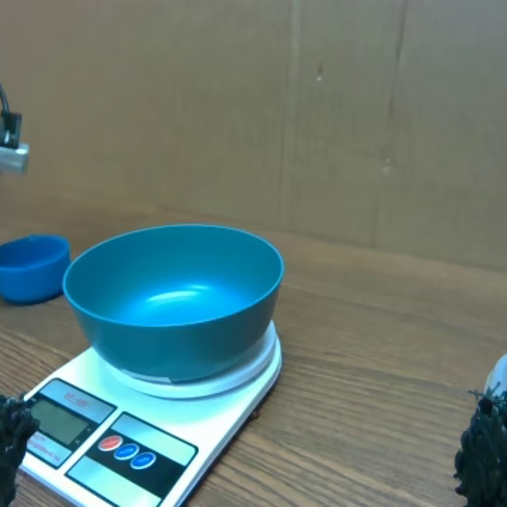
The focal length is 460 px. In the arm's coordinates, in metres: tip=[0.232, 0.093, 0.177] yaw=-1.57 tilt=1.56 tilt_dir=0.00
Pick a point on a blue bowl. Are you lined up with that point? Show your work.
Blue bowl: pixel (172, 288)
Going straight down, the gripper lands: below the image
Error right in the image ≈ -0.076 m
Error up in the image ≈ 0.306 m
Image right, in the arm's axes = (cos(yaw), sin(yaw)) = (cos(-1.57), sin(-1.57)) = (0.001, -1.000)
Image up, in the arm's axes = (-sin(yaw), cos(yaw)) = (1.000, 0.001)
Move = error right × image right + error up × image up = -0.076 × (0.001, -1.000) + 0.306 × (1.000, 0.001) = (0.306, 0.076) m
Target = tip + move = (0.232, 0.093) + (0.306, 0.076) = (0.538, 0.169) m
Distance to move = √(0.306² + 0.076²) = 0.315 m
Lined up (within 0.02 m)? 0.315 ≥ 0.02, so no
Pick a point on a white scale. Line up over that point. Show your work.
White scale: pixel (131, 438)
Going straight down, the gripper lands: below the image
Error right in the image ≈ -0.080 m
Error up in the image ≈ 0.153 m
Image right, in the arm's axes = (cos(yaw), sin(yaw)) = (cos(-1.57), sin(-1.57)) = (0.001, -1.000)
Image up, in the arm's axes = (-sin(yaw), cos(yaw)) = (1.000, 0.001)
Move = error right × image right + error up × image up = -0.080 × (0.001, -1.000) + 0.153 × (1.000, 0.001) = (0.153, 0.080) m
Target = tip + move = (0.232, 0.093) + (0.153, 0.080) = (0.385, 0.173) m
Distance to move = √(0.153² + 0.080²) = 0.173 m
Already lined up (within 0.02 m)? 0.173 ≥ 0.02, so no
